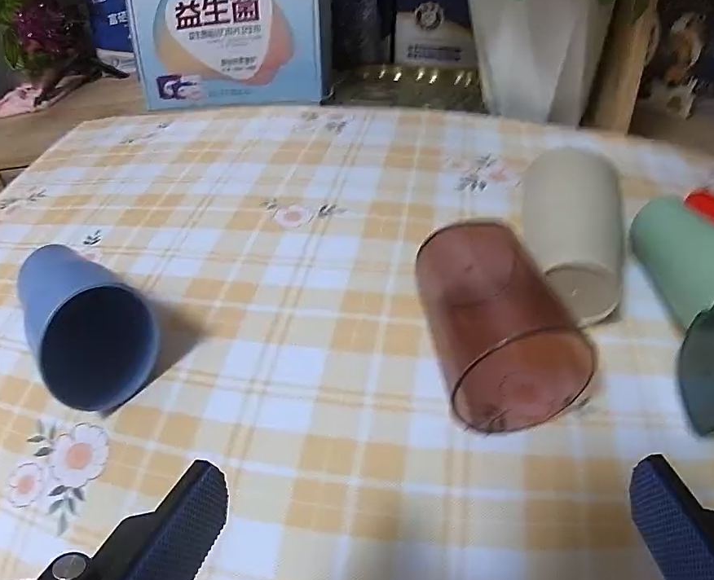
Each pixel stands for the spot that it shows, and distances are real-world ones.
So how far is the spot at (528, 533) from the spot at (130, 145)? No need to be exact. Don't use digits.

Five hundred thirty-one millimetres

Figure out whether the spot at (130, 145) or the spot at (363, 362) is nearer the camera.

The spot at (363, 362)

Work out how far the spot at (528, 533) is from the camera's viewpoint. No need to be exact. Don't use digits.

One hundred ninety millimetres

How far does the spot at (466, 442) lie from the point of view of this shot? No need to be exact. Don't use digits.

Two hundred twenty-eight millimetres

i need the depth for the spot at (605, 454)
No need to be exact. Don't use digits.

Two hundred fifteen millimetres

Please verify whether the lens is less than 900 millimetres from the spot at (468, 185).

Yes

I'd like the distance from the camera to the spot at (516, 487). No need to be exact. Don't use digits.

Two hundred eight millimetres

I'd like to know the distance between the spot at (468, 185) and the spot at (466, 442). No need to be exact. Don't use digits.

Two hundred forty-three millimetres

